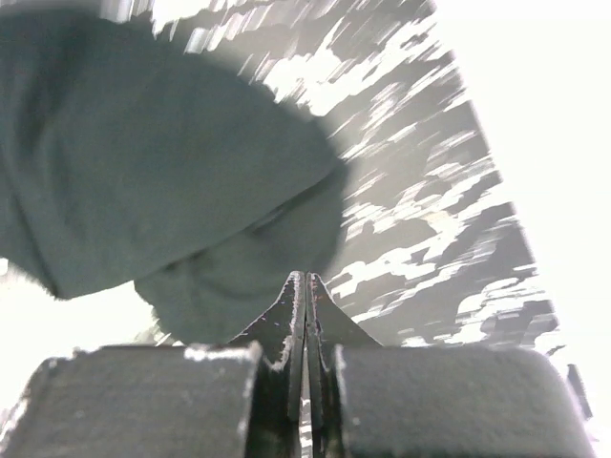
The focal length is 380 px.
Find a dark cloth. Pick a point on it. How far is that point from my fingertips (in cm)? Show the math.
Where the fingertips would meet: at (304, 281), depth ~ 14.9 cm
Dark cloth: at (154, 171), depth ~ 31.5 cm
Ahead = object depth - fingertip depth = 31.5 - 14.9 = 16.6 cm
Right of the fingertips ~ -12.9 cm
Down from the fingertips ~ -7.2 cm
Distance = sqrt(ahead**2 + right**2 + down**2) = sqrt(16.6**2 + (-12.9)**2 + (-7.2)**2) = 22.2 cm
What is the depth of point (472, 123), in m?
0.466
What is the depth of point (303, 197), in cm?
38.4
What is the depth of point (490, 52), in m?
0.433
